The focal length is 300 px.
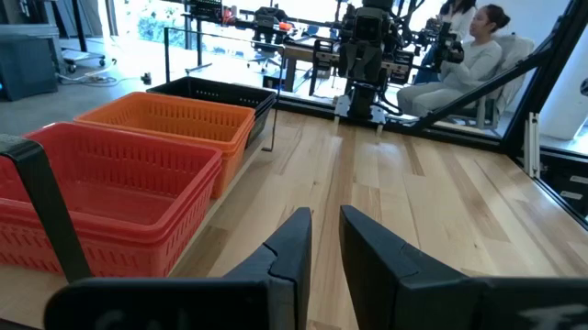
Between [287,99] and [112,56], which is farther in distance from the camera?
[112,56]

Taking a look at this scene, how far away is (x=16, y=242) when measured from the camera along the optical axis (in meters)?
0.201

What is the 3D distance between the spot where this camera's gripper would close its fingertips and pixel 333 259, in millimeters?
257

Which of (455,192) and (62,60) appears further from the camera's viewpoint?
(62,60)

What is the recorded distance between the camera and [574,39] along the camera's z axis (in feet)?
1.987

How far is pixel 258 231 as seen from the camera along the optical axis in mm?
369

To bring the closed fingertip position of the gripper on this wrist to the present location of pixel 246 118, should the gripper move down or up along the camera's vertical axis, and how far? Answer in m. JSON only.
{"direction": "up", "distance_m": 0.075}

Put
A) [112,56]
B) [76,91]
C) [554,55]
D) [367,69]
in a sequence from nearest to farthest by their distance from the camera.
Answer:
[367,69], [554,55], [76,91], [112,56]

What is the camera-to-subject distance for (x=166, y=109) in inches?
14.36

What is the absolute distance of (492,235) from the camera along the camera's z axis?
43.3cm

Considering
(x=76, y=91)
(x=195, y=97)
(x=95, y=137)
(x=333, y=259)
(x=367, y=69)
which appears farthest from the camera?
(x=76, y=91)

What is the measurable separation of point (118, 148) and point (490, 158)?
30.20 inches

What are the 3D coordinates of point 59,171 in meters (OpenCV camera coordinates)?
(-0.220, 0.004, 0.272)

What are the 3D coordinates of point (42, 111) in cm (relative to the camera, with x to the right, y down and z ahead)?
(-251.9, -56.0, 291.8)

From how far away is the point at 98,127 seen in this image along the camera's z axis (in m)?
0.269

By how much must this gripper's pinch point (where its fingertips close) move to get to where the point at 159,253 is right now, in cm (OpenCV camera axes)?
(-9.4, 3.3, 7.1)

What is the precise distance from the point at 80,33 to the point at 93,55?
62.5cm

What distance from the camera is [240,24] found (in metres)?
3.276

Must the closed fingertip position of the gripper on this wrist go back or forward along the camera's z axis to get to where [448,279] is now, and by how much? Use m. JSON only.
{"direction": "back", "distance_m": 0.054}

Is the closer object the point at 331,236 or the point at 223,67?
the point at 331,236

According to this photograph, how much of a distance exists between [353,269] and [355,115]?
0.705m

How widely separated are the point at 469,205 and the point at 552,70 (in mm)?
408

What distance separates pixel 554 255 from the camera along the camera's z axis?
16.07 inches

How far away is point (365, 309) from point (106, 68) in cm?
514.4

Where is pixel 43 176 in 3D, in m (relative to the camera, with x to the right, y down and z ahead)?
(-0.097, 0.003, 0.113)

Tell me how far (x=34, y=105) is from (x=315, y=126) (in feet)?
11.774

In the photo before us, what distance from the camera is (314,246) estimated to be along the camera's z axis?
363 millimetres
